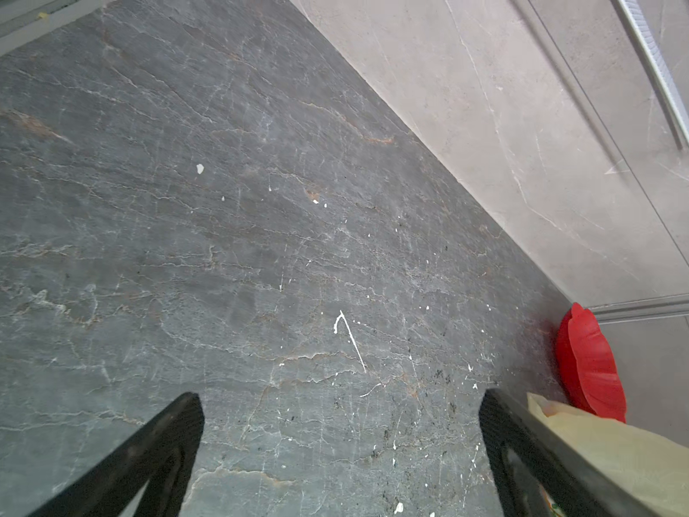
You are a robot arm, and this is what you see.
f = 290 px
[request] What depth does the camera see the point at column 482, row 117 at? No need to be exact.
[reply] 20 inches
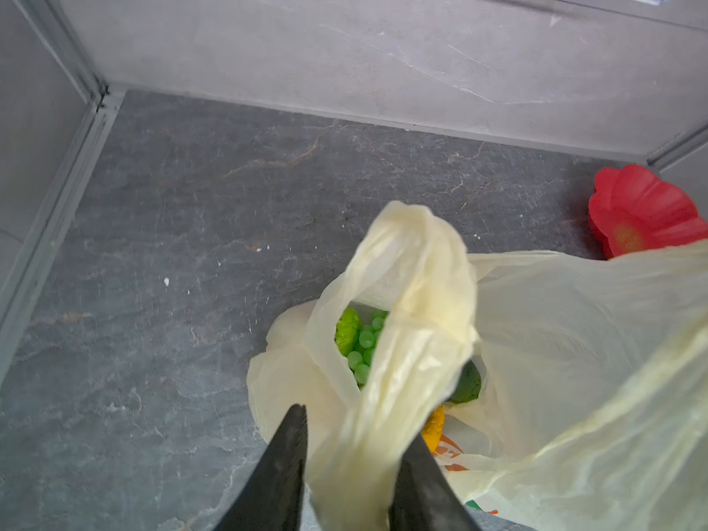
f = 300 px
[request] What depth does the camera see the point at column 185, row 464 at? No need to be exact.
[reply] 14 inches
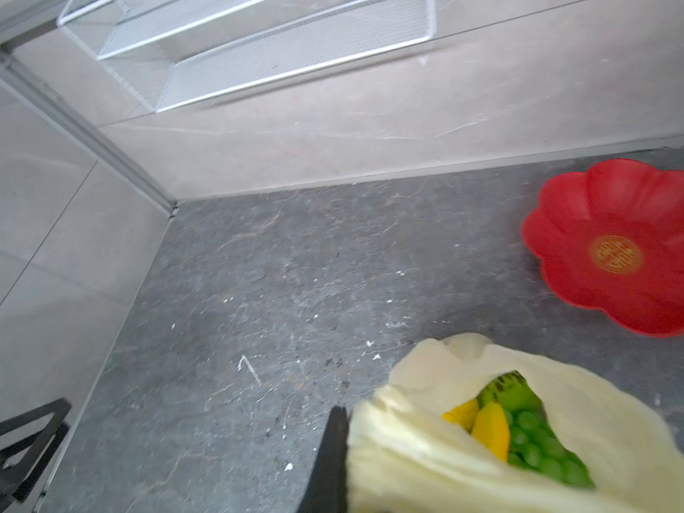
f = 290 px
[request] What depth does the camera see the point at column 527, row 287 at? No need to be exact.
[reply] 17 inches
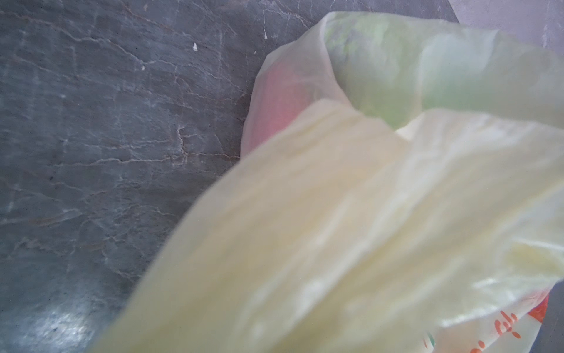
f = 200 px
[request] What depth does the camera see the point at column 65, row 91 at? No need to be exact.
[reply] 4 inches
